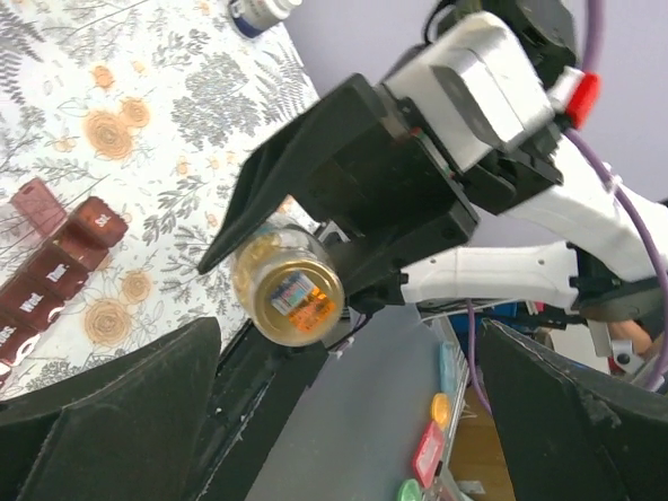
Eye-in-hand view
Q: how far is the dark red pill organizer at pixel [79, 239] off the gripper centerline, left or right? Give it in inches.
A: 8.5 in left
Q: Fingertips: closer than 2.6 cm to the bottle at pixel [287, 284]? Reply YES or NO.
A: NO
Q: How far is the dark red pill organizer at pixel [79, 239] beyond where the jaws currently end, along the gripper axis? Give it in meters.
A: ~0.160 m
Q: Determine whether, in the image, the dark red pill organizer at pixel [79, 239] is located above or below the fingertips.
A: above
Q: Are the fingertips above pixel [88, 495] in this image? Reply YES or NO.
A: YES
